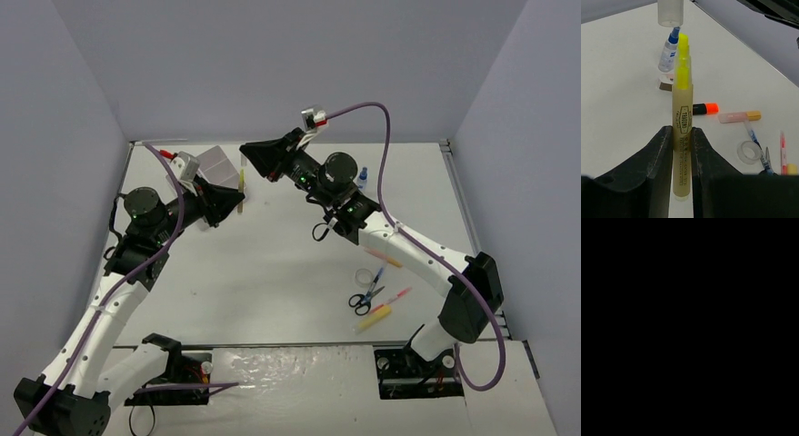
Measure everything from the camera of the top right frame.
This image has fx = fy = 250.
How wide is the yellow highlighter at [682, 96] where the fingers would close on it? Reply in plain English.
0.010 m or so.

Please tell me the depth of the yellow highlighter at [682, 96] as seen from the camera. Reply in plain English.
It's 0.127 m away.

